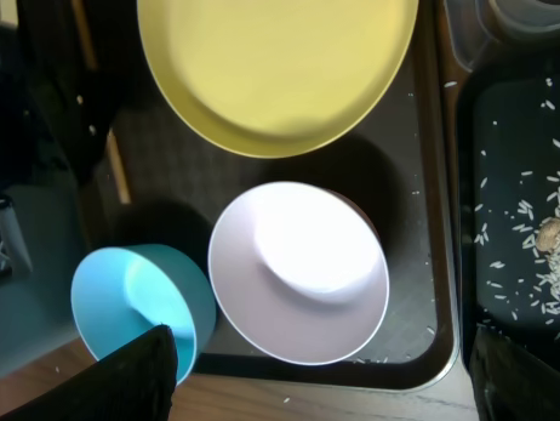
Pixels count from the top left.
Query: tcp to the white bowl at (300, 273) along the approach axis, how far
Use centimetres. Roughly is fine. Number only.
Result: 18
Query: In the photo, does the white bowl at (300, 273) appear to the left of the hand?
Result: Yes.
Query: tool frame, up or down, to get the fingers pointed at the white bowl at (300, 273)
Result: down
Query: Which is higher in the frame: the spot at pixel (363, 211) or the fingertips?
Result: The spot at pixel (363, 211).
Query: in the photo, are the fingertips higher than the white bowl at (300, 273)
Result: No.
